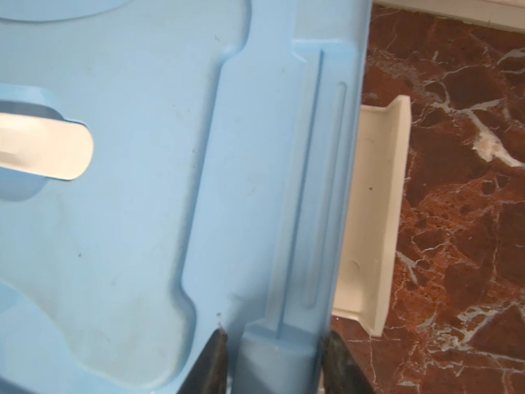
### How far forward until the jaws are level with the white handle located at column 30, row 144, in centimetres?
Roughly 7.6 centimetres ahead of the tips.

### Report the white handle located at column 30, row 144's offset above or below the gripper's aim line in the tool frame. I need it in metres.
Go 0.040 metres up.

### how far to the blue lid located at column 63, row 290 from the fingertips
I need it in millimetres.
99 millimetres away.

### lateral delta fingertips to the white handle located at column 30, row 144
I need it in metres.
About 0.122 metres to the left.

